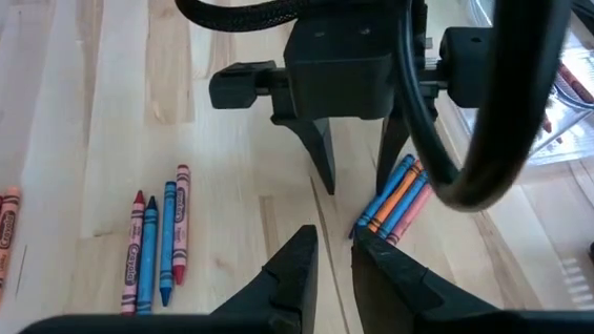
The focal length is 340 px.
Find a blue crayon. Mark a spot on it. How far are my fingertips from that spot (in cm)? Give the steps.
Where the fingertips would meet: pixel (341, 246), depth ≈ 10.9 cm
Blue crayon: pixel (170, 187), depth ≈ 26.1 cm
Ahead = object depth − fingertip depth = 26.1 − 10.9 = 15.2 cm
Right of the fingertips ≈ -11.5 cm
Down from the fingertips ≈ -1.9 cm
Distance = √(ahead² + right² + down²) = √(15.2² + (-11.5)² + (-1.9)²) = 19.2 cm
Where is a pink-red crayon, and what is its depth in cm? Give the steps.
Position in the image: (180, 243)
Edges: (178, 284), (184, 165)
Size in the image = √((184 − 178)² + (284 − 165)²) = 119 px
Physical size ≈ 9.2 cm
Distance = focal length × physical size / size in the image = 340 × 9.2 / 119 = 26.3 cm
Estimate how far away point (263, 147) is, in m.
0.291
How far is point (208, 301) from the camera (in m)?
0.230
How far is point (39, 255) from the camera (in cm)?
23.6
